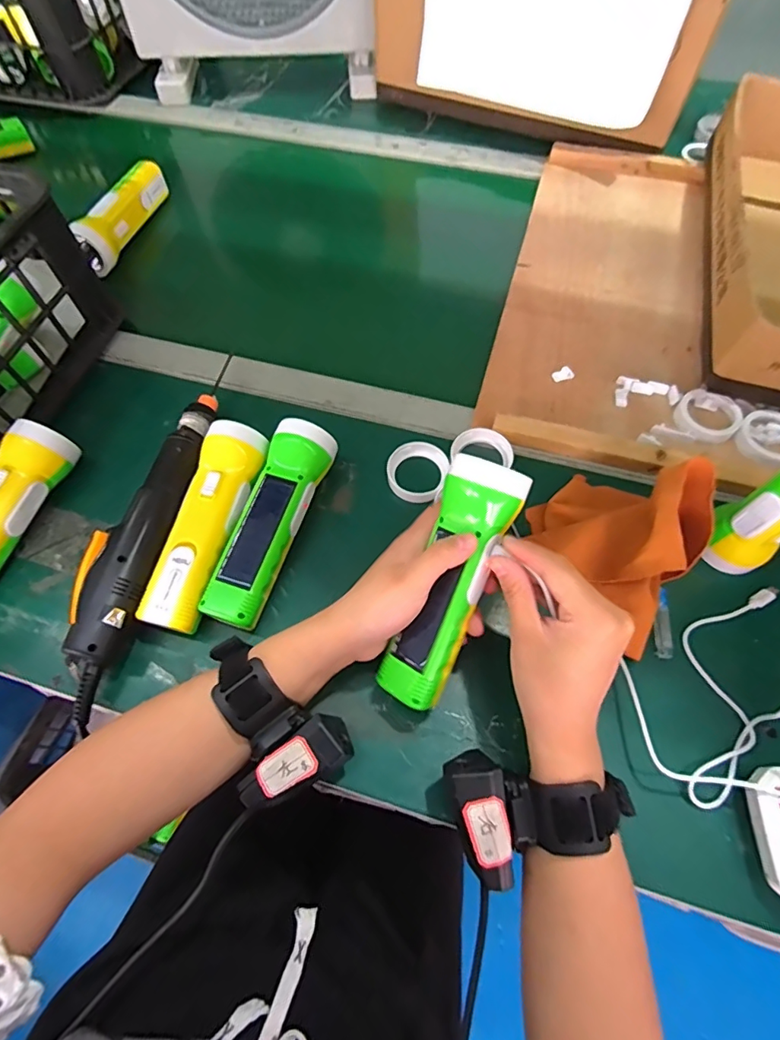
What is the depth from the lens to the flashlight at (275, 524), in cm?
40.5
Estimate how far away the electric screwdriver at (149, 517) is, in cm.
41.5
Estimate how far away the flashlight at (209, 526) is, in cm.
40.4
